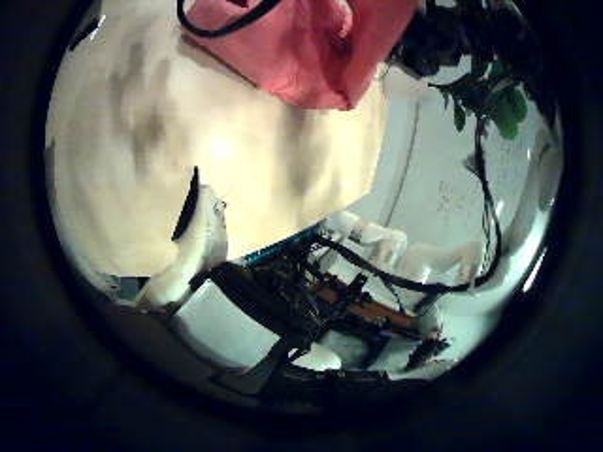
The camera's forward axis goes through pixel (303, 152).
Report the depth value at pixel (276, 132). Measure in mm.
Answer:
235
What's the depth to pixel (179, 194) (mm)?
Answer:
142
What's the depth of pixel (330, 138) in this frame (mm)?
Answer:
357
distance from camera to pixel (195, 70) (mm)?
Answer:
125
From this vantage point, how far off is pixel (413, 181) (mm)?
Answer:
958
